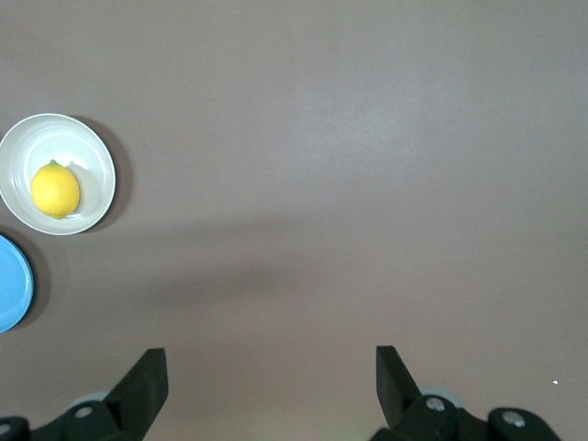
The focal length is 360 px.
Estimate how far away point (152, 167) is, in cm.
60.3
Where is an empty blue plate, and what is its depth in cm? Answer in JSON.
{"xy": [11, 286], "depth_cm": 61.4}
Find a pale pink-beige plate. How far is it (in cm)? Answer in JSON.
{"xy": [93, 156], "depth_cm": 59.9}
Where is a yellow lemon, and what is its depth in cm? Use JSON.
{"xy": [55, 190], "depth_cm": 55.4}
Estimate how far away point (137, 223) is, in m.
0.62
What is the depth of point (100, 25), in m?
0.57
